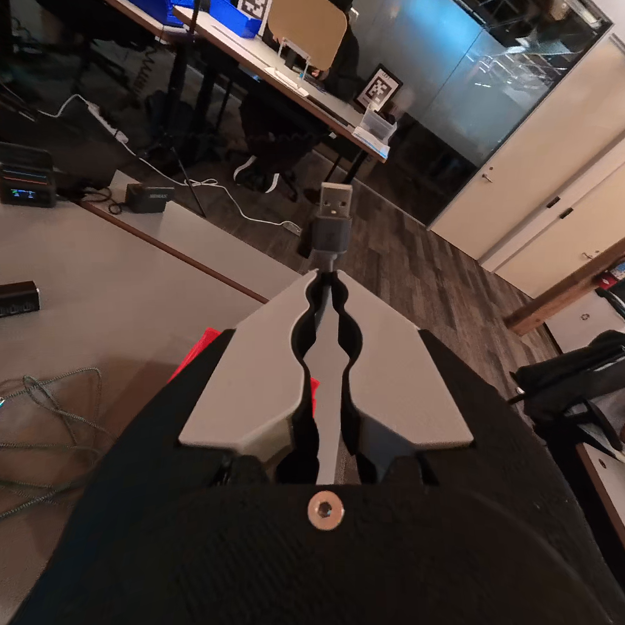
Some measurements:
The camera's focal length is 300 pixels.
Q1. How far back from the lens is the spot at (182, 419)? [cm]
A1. 7.2 cm

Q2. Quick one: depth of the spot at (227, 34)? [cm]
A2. 154.0 cm

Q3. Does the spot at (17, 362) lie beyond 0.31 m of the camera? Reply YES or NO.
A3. YES

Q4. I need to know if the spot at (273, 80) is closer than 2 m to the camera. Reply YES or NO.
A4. YES

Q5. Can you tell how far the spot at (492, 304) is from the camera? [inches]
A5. 139.2 in

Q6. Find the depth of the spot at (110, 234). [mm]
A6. 650 mm

